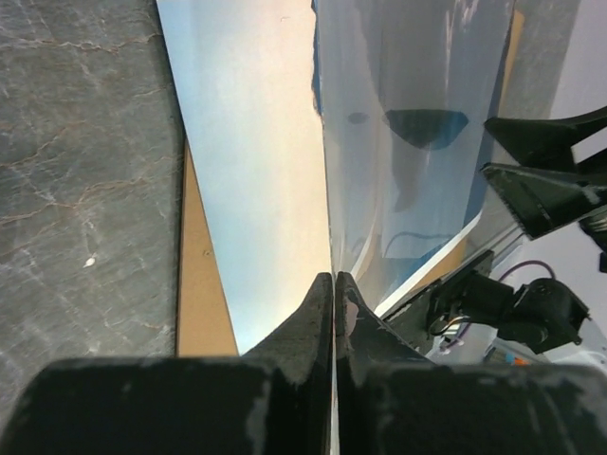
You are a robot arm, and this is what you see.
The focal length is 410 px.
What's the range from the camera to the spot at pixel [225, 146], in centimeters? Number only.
21
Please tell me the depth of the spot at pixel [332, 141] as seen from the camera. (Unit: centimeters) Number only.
27
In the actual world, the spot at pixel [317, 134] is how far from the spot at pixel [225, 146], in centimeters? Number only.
7
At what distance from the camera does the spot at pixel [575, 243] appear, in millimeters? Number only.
725
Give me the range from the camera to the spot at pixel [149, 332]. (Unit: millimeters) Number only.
214
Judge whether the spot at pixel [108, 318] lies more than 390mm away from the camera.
no
